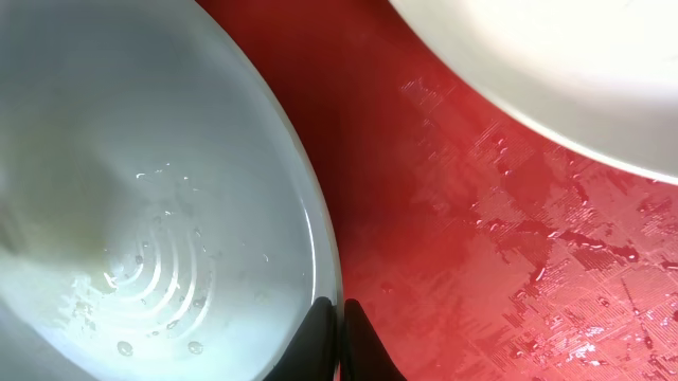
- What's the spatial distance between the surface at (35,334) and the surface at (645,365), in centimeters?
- Looks like 21.6cm.
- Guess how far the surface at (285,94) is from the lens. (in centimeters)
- Close to 9.8cm.
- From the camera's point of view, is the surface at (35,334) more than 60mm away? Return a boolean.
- true
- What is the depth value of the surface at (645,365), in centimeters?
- Its depth is about 9.1cm.
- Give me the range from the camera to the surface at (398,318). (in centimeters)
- Maybe 10.7cm.
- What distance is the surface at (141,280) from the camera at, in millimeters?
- Its depth is about 125mm.
